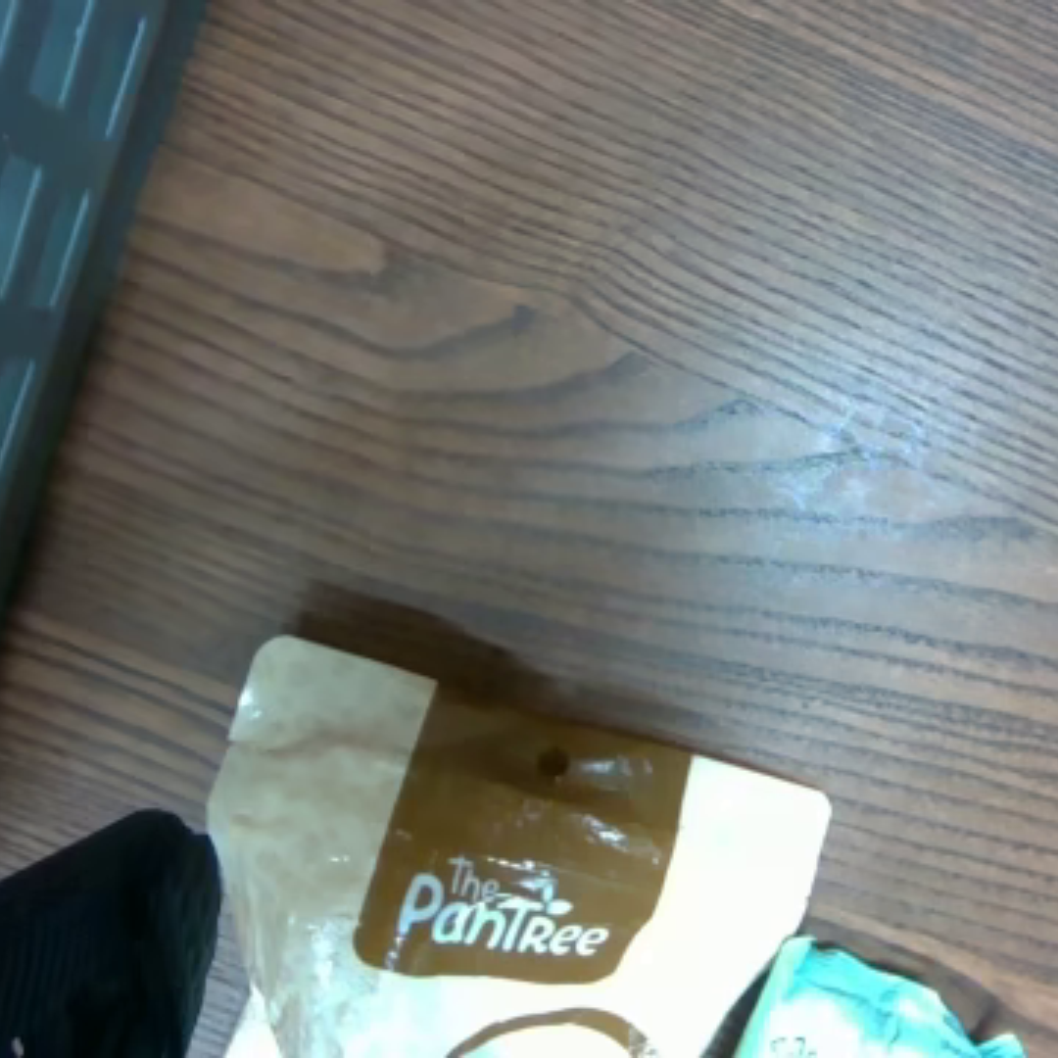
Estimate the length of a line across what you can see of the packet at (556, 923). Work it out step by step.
Physical size ~ 14.3 cm
Endpoints: (209, 824), (751, 980)
Size in pixels = sqrt((751 - 209)**2 + (980 - 824)**2) = 564 px
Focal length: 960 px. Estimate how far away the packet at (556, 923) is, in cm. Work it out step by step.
Distance from the camera = focal length * physical size / size in pixels = 960 * 14.3 / 564 = 24.3 cm
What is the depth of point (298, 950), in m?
0.220
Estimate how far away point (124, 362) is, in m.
0.241
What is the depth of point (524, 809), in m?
0.231
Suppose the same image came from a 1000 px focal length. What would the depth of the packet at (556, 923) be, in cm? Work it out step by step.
Distance from the camera = focal length * physical size / size in pixels = 1000 * 14.3 / 564 = 25.4 cm
